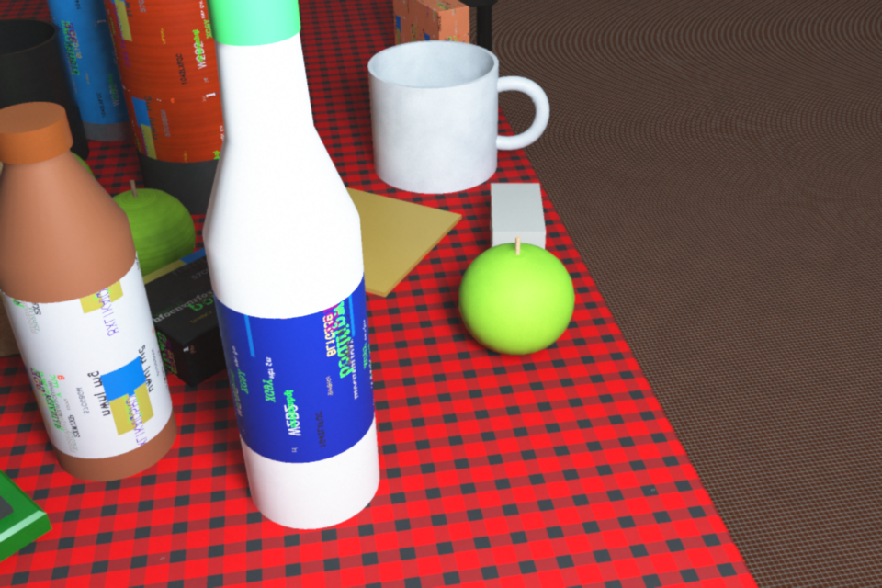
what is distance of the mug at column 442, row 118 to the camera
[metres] 0.642
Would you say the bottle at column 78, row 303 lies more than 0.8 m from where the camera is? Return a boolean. False
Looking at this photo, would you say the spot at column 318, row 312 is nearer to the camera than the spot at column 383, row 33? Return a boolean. True
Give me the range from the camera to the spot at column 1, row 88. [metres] 0.657
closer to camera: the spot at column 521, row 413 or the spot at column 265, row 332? spot at column 265, row 332
